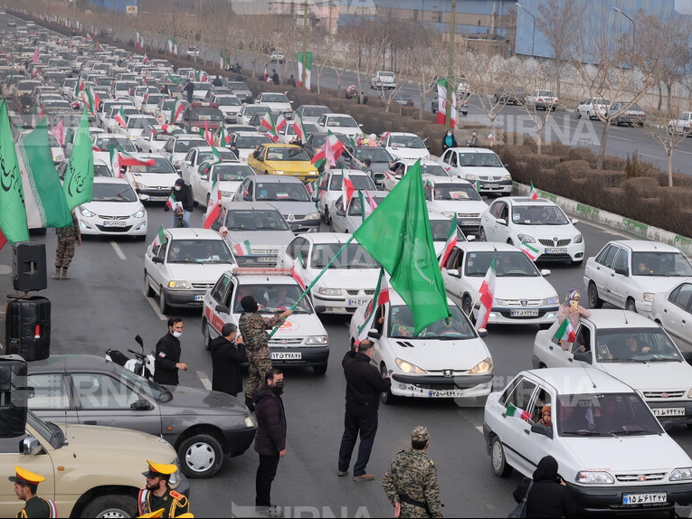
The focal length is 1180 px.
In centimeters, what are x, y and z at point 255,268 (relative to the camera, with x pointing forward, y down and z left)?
(1914, 15, 147)

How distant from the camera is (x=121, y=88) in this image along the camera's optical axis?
232 feet

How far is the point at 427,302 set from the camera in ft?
48.2

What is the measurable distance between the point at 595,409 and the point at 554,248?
45.9 feet

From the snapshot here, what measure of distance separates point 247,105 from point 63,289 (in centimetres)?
3493

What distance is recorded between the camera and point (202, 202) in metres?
33.6

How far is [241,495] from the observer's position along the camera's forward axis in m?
12.2

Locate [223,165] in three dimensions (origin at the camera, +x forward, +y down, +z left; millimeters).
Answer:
(33086, -2631, 3430)

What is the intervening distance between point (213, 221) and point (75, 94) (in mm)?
41304

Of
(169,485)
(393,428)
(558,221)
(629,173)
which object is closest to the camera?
(169,485)

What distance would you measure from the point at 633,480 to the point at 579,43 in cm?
5302

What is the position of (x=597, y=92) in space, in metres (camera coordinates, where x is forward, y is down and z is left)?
(42.80, -6.12, -9.21)

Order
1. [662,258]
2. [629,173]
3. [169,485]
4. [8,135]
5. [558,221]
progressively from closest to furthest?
1. [169,485]
2. [8,135]
3. [662,258]
4. [558,221]
5. [629,173]

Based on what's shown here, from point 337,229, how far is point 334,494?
17.1 meters

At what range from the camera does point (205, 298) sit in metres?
19.5

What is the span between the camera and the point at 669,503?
1136 centimetres

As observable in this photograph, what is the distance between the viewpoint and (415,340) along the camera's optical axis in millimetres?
16484

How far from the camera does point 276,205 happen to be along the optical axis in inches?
1145

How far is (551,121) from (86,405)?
54.9 m

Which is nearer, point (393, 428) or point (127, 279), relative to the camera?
point (393, 428)

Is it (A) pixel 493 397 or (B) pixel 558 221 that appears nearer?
(A) pixel 493 397

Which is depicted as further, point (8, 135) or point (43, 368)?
point (8, 135)

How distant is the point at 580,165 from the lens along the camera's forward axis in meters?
36.6
